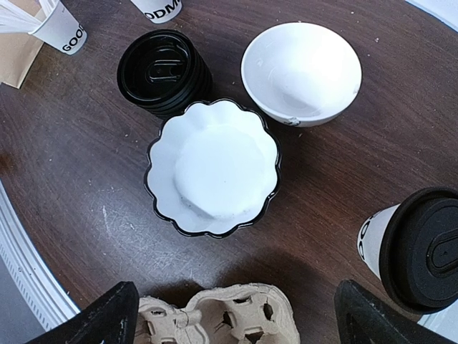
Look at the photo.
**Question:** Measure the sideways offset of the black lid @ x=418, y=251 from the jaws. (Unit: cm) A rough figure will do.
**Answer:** Right by 11 cm

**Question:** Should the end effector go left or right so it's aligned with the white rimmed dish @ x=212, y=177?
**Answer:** Left

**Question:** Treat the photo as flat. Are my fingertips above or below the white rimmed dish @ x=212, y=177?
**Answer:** Below

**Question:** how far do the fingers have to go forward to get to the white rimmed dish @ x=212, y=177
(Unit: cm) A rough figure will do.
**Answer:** About 18 cm

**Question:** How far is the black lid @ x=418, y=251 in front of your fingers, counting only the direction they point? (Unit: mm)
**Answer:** About 20 mm

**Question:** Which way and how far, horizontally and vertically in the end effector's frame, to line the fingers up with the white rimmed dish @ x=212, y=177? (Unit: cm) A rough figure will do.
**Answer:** Left by 2 cm, down by 3 cm

